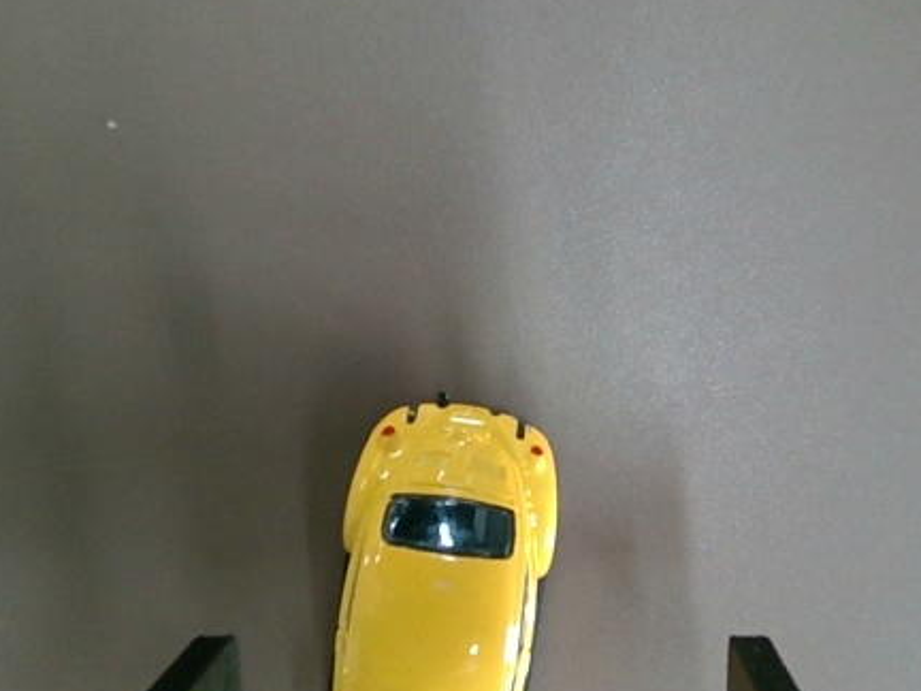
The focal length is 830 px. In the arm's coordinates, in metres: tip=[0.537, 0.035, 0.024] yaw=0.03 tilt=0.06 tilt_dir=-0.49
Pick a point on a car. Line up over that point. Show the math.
Car: pixel (435, 638)
Where the gripper would land: (485, 652)
Error right in the picture ≈ -0.010 m
Error up in the picture ≈ 0.004 m
Picture right, in the arm's axes = (cos(yaw), sin(yaw)) = (cos(0.03), sin(0.03)) = (1.000, 0.030)
Picture up, in the arm's axes = (-sin(yaw), cos(yaw)) = (-0.030, 1.000)
Move = error right × picture right + error up × picture up = -0.010 × (1.000, 0.030) + 0.004 × (-0.030, 1.000) = (-0.010, 0.004) m
Target = tip + move = (0.537, 0.035) + (-0.010, 0.004) = (0.527, 0.039) m
Length of the move = √((-0.010)² + 0.004²) = 0.011 m
Lined up to begin with (within 0.02 m)? 0.011 < 0.02, so yes
